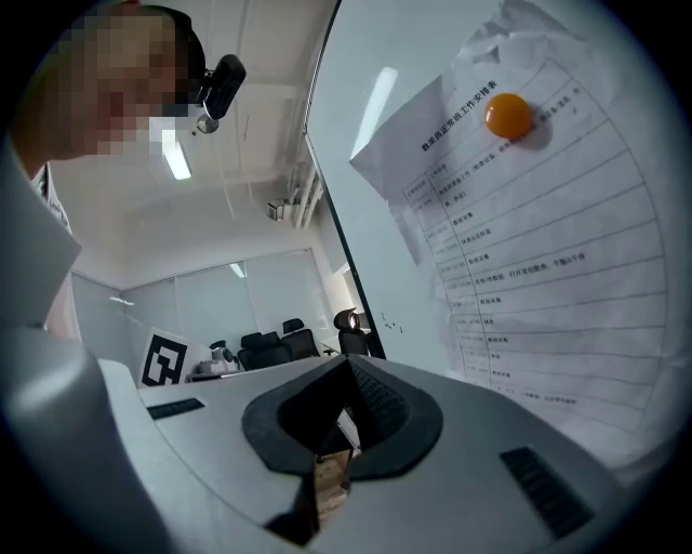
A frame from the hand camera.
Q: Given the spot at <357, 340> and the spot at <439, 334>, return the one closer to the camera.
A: the spot at <439, 334>
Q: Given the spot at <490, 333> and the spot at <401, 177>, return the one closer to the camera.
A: the spot at <490, 333>
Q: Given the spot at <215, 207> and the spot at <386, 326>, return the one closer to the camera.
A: the spot at <386, 326>
